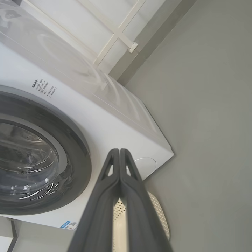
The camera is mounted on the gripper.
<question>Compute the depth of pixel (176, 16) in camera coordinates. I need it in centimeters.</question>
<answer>Somewhere near 104.8 centimeters.</answer>
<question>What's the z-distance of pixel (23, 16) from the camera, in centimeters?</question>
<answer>Around 49.9 centimeters.</answer>
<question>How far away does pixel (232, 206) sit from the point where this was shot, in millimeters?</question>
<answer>Roughly 407 millimeters from the viewpoint.</answer>
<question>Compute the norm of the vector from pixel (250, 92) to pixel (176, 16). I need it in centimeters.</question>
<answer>Around 79.3 centimeters.</answer>
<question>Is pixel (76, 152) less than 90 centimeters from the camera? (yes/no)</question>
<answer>yes</answer>
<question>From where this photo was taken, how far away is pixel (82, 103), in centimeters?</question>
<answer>Somewhere near 39.9 centimeters.</answer>
